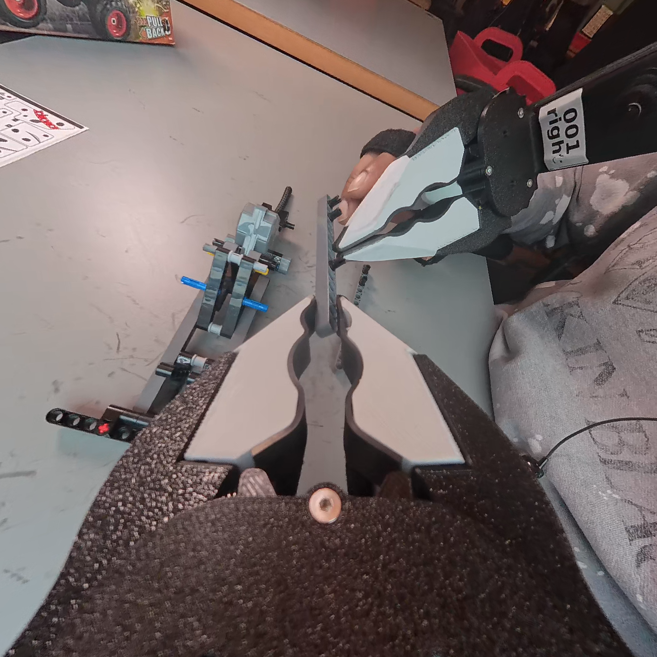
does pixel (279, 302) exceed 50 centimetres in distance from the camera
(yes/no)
no
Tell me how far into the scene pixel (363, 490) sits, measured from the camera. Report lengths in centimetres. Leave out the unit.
17.1
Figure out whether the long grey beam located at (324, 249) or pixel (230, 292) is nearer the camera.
long grey beam located at (324, 249)
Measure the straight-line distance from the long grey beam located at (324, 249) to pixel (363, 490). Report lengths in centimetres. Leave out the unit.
14.8
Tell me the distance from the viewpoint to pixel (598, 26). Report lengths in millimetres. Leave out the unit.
3096
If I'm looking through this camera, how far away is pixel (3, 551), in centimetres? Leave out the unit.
11.6
